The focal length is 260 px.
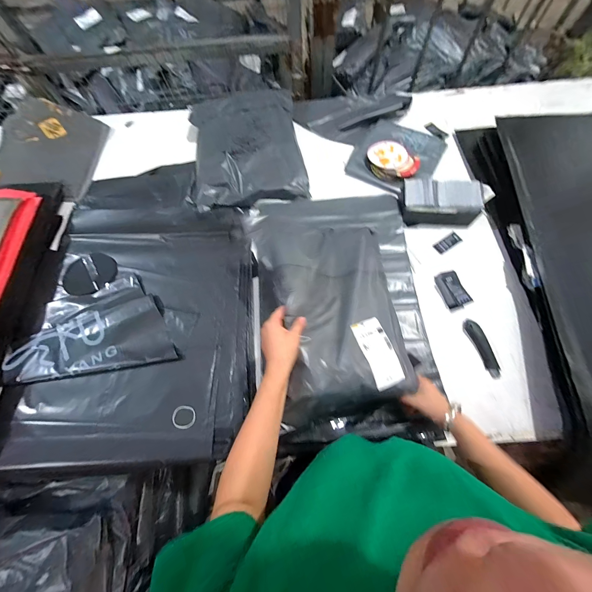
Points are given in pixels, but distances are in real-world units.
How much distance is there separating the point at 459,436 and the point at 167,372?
0.653 meters

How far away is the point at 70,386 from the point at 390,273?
869 mm

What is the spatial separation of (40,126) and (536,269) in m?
1.566

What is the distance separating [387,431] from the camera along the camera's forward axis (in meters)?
0.575

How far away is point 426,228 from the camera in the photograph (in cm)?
77.5

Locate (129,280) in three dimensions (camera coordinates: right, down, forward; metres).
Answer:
(-0.478, -0.045, 0.754)

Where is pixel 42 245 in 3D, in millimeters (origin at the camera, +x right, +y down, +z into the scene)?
(-754, -150, 780)

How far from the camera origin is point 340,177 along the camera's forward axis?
88.5cm

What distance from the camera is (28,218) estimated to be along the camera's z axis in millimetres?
772

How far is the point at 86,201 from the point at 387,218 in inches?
38.01

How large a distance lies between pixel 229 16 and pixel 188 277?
195.9 cm

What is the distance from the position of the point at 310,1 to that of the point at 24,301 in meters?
1.272

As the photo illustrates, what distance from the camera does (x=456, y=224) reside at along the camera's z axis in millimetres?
777

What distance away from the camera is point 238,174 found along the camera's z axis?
2.659ft

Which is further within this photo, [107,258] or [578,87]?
[578,87]

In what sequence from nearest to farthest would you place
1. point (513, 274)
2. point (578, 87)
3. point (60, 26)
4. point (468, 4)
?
point (513, 274) → point (578, 87) → point (60, 26) → point (468, 4)

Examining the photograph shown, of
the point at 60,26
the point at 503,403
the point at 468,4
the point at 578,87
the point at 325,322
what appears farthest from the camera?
the point at 468,4

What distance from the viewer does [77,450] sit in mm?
649

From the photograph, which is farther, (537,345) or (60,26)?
(60,26)

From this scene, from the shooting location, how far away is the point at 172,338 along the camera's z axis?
2.288 feet

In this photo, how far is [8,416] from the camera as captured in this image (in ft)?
2.088

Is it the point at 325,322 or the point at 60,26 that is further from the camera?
the point at 60,26

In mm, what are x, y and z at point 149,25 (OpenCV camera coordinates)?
(-785, -1453, 1408)
